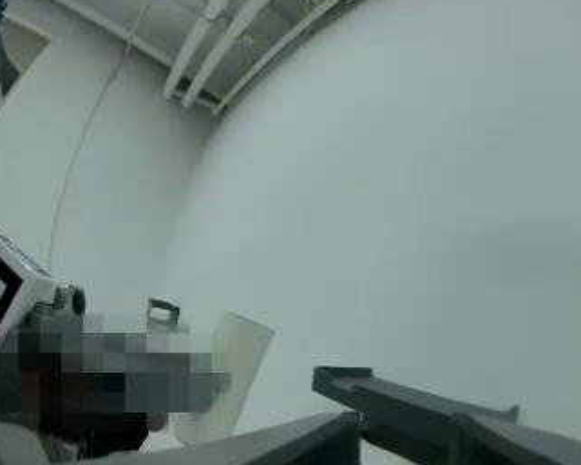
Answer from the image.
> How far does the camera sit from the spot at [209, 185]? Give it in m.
~1.474 metres.
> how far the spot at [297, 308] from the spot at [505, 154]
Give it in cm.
~37.8 centimetres.
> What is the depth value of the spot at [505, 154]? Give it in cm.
~24.6 centimetres.
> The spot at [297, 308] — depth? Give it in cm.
~44.6 centimetres.
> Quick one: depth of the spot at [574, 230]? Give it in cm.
~15.6 centimetres.
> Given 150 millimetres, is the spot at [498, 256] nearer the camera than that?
No.
